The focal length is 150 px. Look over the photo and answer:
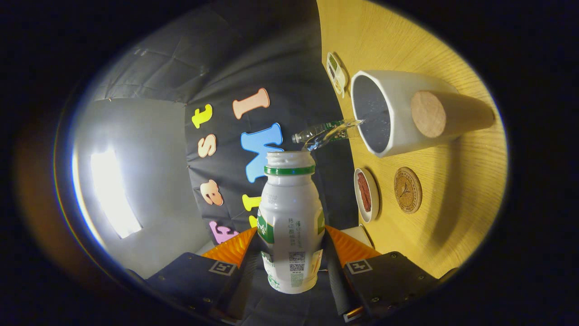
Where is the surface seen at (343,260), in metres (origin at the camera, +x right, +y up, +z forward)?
(0.030, -0.066, 0.073)

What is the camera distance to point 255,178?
2.558 ft

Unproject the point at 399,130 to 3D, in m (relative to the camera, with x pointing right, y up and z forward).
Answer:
(0.062, 0.026, 0.069)

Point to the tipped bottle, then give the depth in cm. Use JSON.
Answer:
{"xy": [289, 217], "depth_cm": 9.4}

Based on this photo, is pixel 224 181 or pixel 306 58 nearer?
pixel 306 58

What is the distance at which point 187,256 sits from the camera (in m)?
0.06

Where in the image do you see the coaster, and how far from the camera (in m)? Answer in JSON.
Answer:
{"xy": [408, 190], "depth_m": 0.188}

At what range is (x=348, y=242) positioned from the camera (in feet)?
0.32

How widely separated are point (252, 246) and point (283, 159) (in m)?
0.08

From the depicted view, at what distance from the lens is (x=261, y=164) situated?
758mm

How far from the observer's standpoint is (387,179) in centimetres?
27.9

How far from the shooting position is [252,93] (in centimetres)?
68.8

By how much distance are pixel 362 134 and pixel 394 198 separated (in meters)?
0.21

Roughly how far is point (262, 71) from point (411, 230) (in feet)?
3.11

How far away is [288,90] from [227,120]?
39.2 centimetres

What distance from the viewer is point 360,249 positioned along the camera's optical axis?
0.275ft

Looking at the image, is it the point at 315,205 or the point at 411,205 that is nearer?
the point at 315,205

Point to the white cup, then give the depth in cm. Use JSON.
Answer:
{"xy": [402, 113], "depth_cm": 6.3}

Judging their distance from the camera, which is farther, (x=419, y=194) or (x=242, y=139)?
(x=242, y=139)

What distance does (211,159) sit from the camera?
80.9 centimetres
